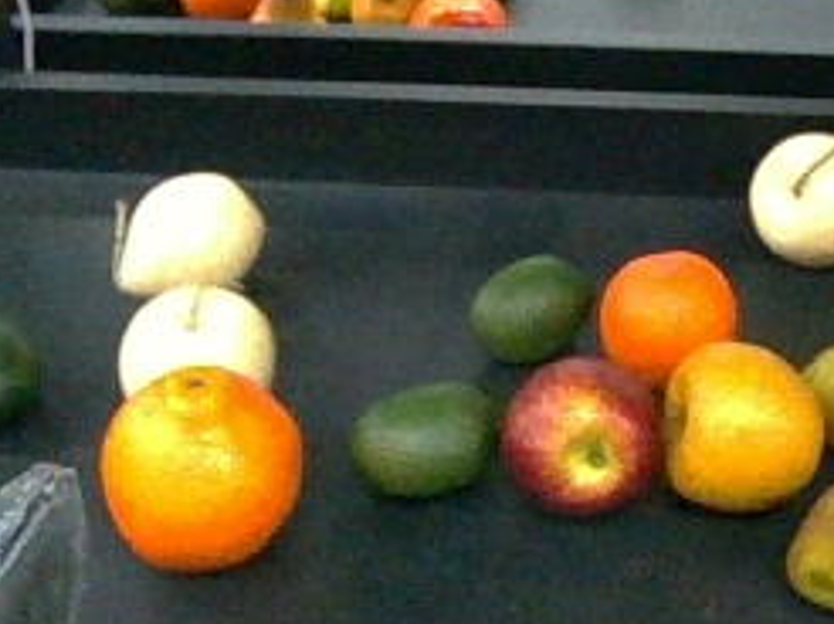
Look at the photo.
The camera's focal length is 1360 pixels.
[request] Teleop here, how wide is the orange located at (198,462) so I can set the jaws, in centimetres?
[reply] Approx. 9.2 cm
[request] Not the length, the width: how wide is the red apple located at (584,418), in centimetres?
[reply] Approx. 7.9 cm
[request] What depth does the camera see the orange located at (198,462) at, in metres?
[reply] Approx. 0.621 m
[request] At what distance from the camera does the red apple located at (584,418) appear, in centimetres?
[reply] Approx. 66.3 cm
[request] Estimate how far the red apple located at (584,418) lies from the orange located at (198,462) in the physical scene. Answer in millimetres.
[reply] Approx. 184 mm
